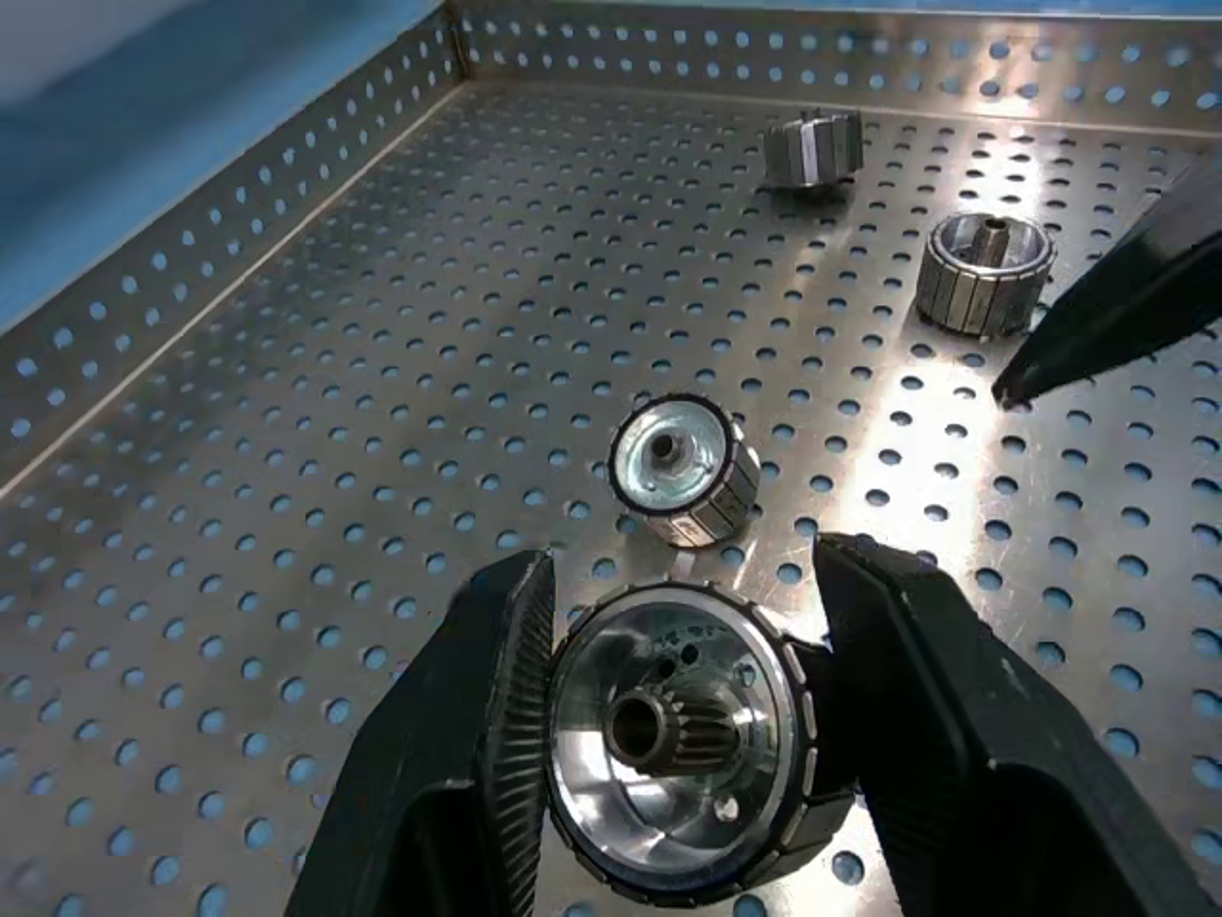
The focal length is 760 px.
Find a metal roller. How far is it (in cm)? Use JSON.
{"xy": [986, 262], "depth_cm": 24.6}
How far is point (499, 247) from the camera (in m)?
0.317
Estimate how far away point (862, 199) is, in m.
0.301
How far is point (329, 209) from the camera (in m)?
0.352
